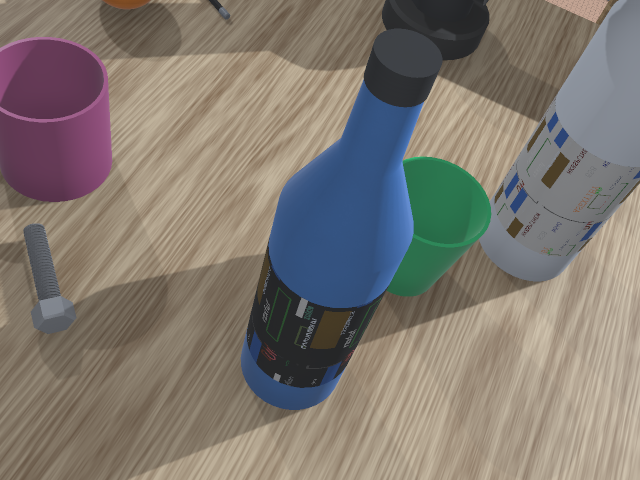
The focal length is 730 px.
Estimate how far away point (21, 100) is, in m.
0.594
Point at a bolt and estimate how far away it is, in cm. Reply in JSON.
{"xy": [46, 284], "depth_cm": 52.4}
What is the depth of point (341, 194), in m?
0.355
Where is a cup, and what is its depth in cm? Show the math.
Pixel: (439, 219)
Opposite edges: (435, 281), (450, 162)
Apparent size = √((450 - 435)² + (281 - 162)²) = 120 px
True size ≈ 9.4 cm
Distance = focal length · true size / apparent size = 730 · 9.4 / 120 = 57.2 cm
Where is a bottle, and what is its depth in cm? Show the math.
Pixel: (339, 234)
Opposite edges: (283, 187), (406, 250)
Apparent size = √((406 - 283)² + (250 - 187)²) = 138 px
True size ≈ 7.4 cm
Distance = focal length · true size / apparent size = 730 · 7.4 / 138 = 39.1 cm
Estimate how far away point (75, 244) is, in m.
0.569
